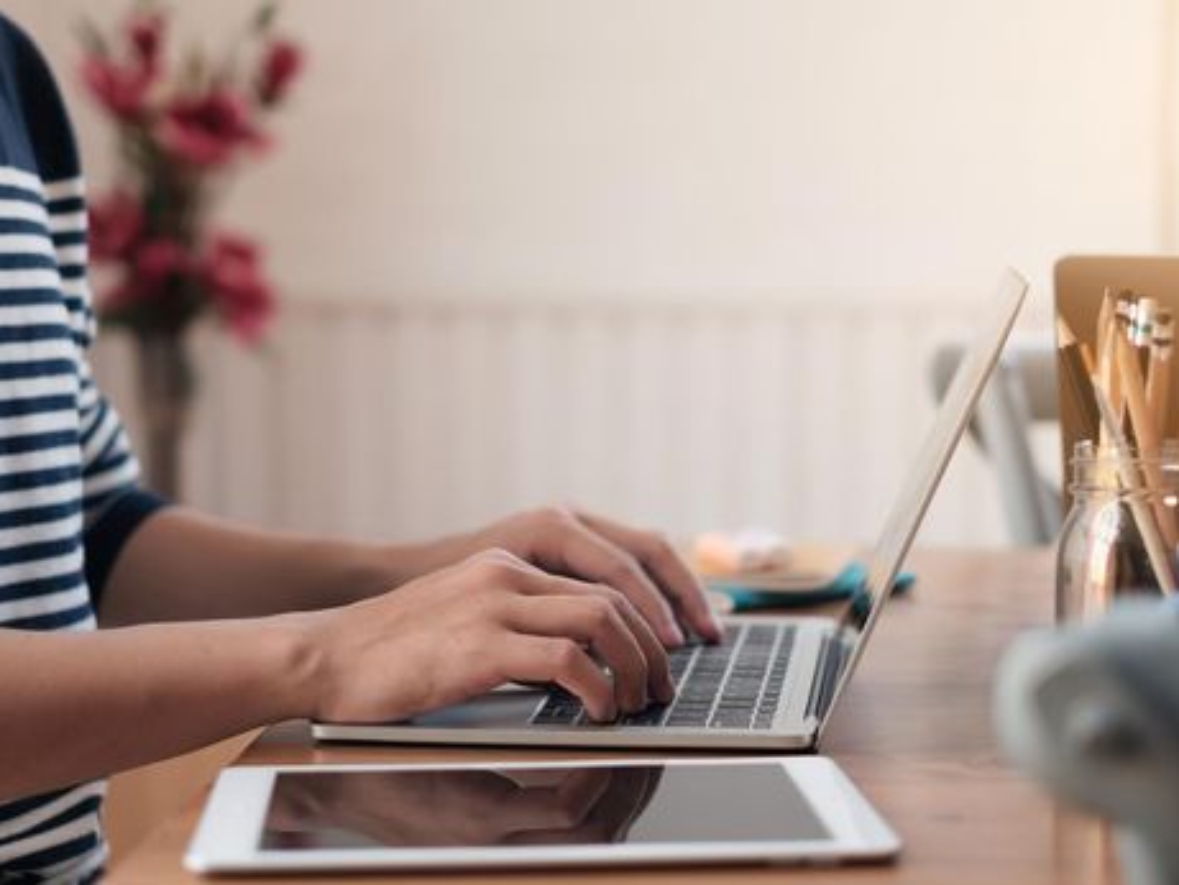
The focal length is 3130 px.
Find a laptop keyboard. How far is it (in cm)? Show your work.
Location: (707, 684)
Edge pixels: (530, 722), (788, 663)
Size in the image = sqrt((788 - 530)**2 + (722 - 663)**2) = 265 px
Physical size ~ 12.2 cm
Depth = focal length * physical size / size in the image = 3130 * 12.2 / 265 = 144.1 cm
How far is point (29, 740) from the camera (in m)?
1.315
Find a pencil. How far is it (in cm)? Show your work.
Location: (1136, 502)
Edge pixels: (1108, 344), (1170, 594)
Size in the image = sqrt((1170 - 1108)**2 + (594 - 344)**2) = 258 px
Physical size ~ 10.8 cm
Depth = focal length * physical size / size in the image = 3130 * 10.8 / 258 = 131.0 cm
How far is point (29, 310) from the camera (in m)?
1.687
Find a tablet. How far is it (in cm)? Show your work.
Location: (535, 817)
Edge pixels: (198, 827), (873, 812)
Size in the image = sqrt((873 - 198)**2 + (827 - 812)**2) = 675 px
Physical size ~ 24.8 cm
Depth = focal length * physical size / size in the image = 3130 * 24.8 / 675 = 115.0 cm
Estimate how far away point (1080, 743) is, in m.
0.827
